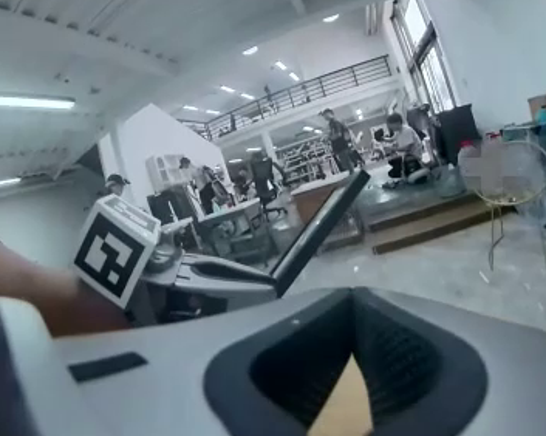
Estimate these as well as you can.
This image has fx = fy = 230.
From where the picture was taken, pixel (542, 68) is about 0.83 metres away.
From where the picture was taken, pixel (153, 16) is about 1.93 metres away.
From where the picture was taken, pixel (215, 289) is about 0.22 metres away.
